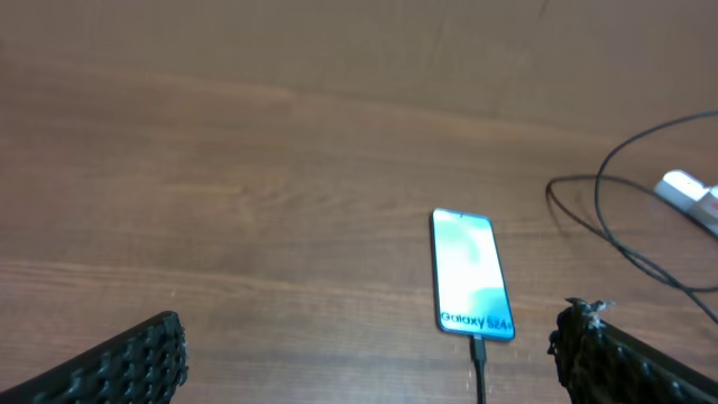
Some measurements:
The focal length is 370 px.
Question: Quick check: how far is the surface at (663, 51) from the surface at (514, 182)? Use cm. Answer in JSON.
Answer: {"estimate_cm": 35.4}

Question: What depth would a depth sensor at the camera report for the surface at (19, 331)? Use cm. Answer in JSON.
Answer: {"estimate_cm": 28.2}

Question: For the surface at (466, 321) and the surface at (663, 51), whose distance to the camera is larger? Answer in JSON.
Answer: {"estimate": "surface at (663, 51)"}

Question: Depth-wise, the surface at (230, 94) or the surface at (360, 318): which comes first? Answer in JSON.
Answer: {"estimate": "surface at (360, 318)"}

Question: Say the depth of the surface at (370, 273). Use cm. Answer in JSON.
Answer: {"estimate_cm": 37.5}

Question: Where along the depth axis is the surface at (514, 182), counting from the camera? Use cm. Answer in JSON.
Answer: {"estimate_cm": 52.9}

